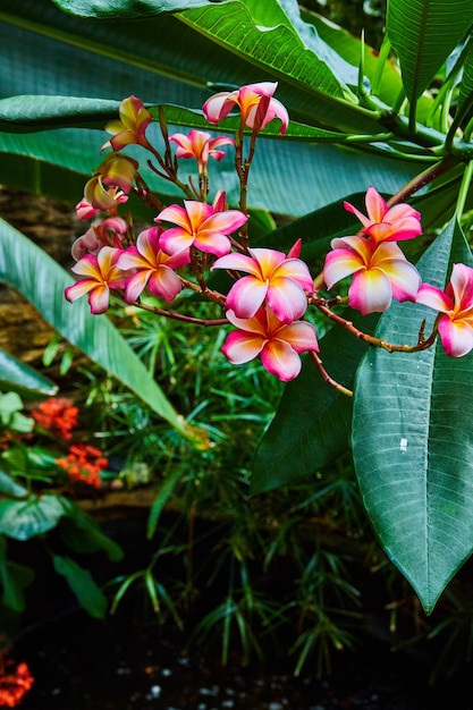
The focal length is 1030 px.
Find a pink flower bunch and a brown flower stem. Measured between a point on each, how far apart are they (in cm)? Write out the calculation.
Pink flower bunch: at (192, 235), depth: about 74.7 cm
Brown flower stem: at (377, 340), depth: about 75.4 cm
Offset across the image: about 15.4 cm
Depth offset = 75.4 - 74.7 = 0.7 cm
Straight-line distance = sqrt(offset across the image^2 + depth offset^2) = sqrt(15.4^2 + 0.7^2) = 15.4 cm
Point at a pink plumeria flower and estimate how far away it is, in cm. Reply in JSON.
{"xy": [268, 284], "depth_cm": 71.1}
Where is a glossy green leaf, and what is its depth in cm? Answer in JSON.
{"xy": [311, 415], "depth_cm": 91.8}
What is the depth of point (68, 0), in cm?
70.5
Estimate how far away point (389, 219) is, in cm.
75.1
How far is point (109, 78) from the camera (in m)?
1.063
